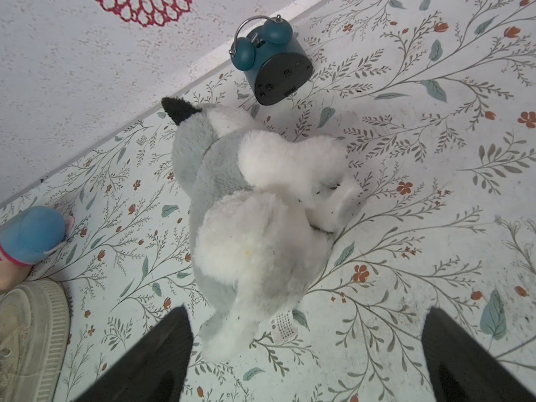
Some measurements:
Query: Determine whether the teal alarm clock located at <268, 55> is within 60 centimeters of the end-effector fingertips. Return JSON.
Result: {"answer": true}
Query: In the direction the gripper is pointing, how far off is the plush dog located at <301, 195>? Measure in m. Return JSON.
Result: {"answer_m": 0.113}
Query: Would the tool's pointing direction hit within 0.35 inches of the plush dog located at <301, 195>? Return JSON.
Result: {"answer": false}
